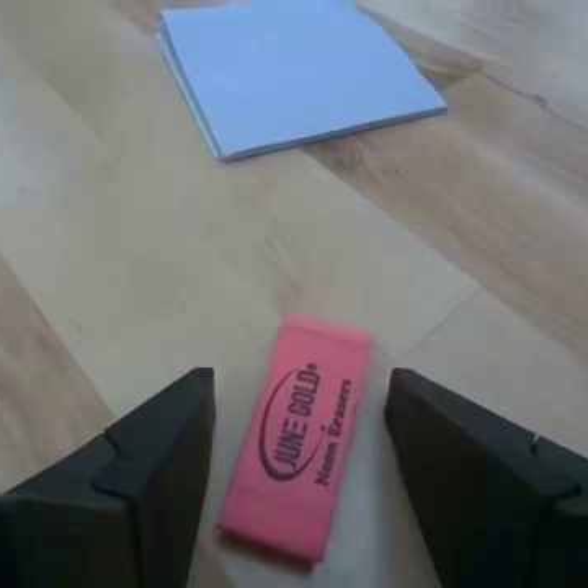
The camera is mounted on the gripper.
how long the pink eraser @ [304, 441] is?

approximately 4 centimeters

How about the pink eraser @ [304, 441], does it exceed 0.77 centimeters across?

yes

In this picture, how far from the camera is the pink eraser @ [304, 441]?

approximately 9 centimeters

